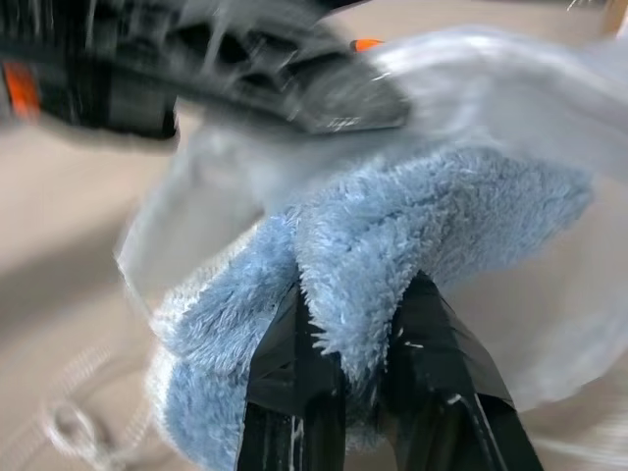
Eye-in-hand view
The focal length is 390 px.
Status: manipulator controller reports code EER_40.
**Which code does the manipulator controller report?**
EER_40

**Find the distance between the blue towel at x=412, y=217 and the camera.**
roughly 2.8 inches

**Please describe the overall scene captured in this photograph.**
Two black gripper fingers extend from the bottom edge towards a fluffy blue cloth, which is next to a translucent white plastic-like sheet or bag. A dark mechanical part with orange accents appears at the upper left, and a pale looped cord lies on a beige surface at the lower left. Much of the background is blurred.

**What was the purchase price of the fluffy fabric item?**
The price cannot be determined from the photograph.

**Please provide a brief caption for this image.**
Black gripper fingers at a fluffy blue cloth

